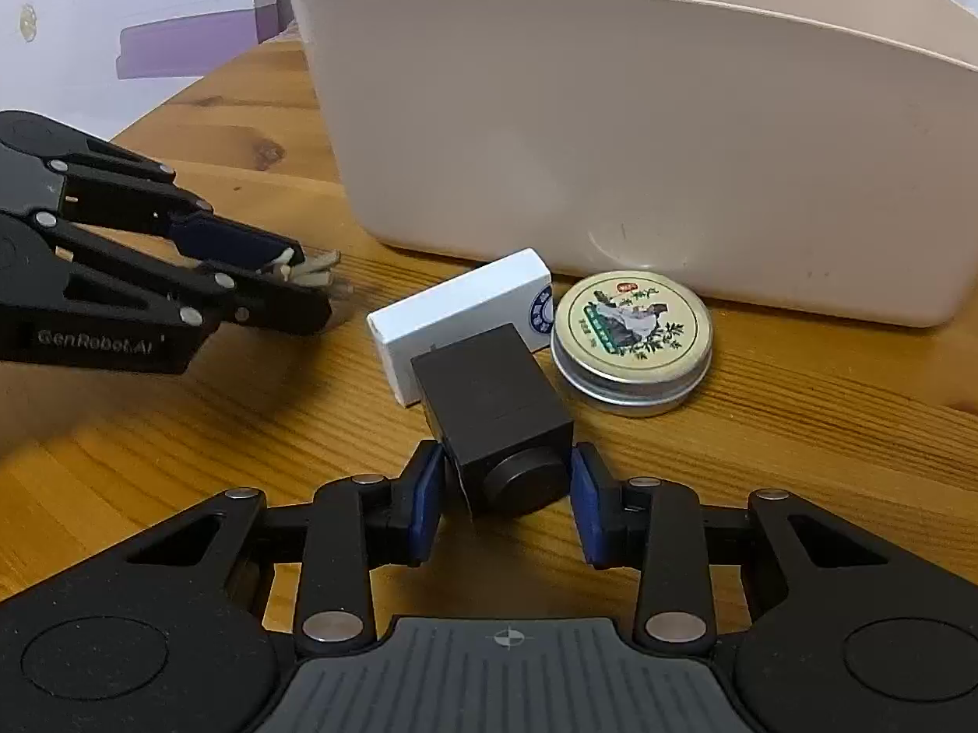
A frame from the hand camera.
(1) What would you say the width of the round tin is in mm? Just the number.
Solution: 51
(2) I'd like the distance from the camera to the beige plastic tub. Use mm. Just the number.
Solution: 147
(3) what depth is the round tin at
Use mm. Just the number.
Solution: 180
